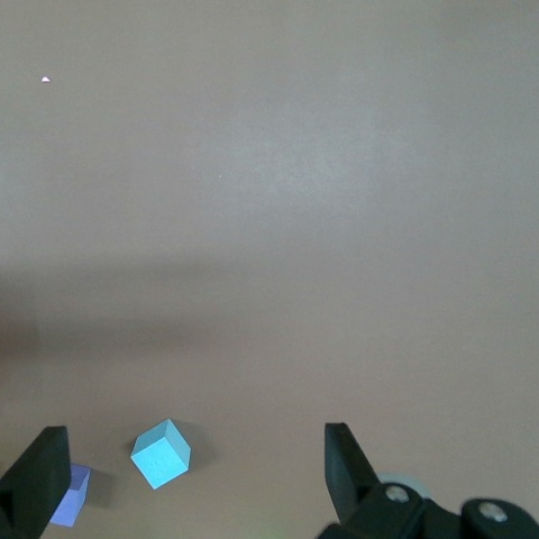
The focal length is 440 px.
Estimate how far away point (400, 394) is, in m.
0.659
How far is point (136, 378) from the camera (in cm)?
65.8
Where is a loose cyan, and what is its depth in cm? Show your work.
Position in the image: (161, 454)
Edge pixels: (147, 430), (175, 477)
Size in pixels = √((175 - 147)² + (477 - 430)²) = 55 px
Real size ≈ 7.9 cm
Distance = focal length × real size / size in pixels = 440 × 7.9 / 55 = 63.2 cm
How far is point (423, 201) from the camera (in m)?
0.615
